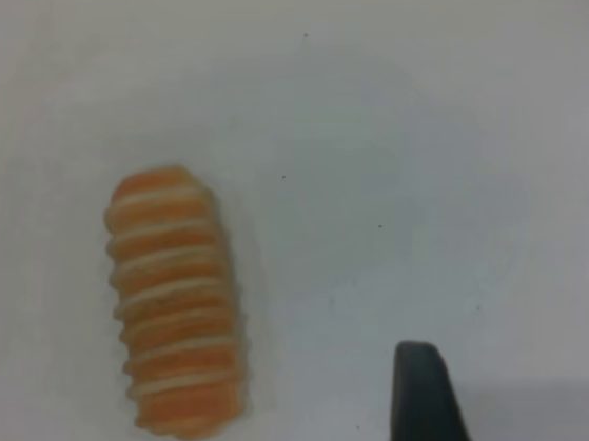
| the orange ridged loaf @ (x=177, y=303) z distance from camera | 32.1cm |
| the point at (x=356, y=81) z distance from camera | 39.6cm |
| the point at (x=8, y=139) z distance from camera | 42.3cm |
